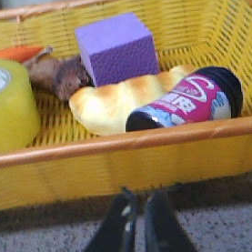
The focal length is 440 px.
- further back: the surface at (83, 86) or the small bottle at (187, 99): the surface at (83, 86)
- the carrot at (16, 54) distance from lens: 45.9 cm
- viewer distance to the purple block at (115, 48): 37.4 cm
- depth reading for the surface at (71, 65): 42.1 cm
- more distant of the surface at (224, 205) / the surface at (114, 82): the surface at (114, 82)
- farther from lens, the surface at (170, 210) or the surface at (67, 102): the surface at (67, 102)
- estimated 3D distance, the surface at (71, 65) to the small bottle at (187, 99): 15.9 cm
